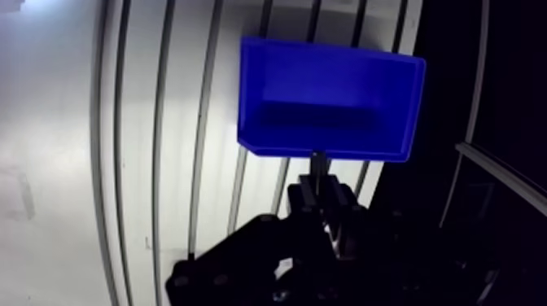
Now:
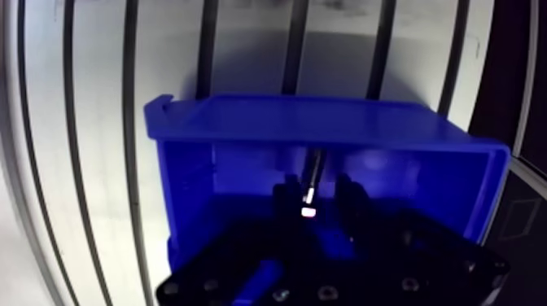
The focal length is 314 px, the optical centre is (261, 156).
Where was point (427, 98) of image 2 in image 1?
[384, 49]
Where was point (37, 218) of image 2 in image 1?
[106, 135]
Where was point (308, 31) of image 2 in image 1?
[321, 9]
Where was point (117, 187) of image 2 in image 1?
[192, 100]
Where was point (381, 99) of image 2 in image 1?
[358, 48]
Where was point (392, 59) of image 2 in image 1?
[365, 27]
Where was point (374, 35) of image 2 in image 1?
[355, 13]
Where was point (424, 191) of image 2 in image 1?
[386, 100]
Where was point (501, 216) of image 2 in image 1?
[458, 198]
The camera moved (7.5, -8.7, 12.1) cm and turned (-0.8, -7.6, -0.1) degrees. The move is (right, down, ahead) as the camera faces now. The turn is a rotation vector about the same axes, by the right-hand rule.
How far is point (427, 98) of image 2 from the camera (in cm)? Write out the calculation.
In image 1: (384, 49)
Lens distortion: too large to triangulate
Estimated depth: about 17.2 cm
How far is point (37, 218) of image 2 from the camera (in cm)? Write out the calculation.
In image 1: (106, 135)
Lens distortion: too large to triangulate
Estimated depth: about 23.4 cm
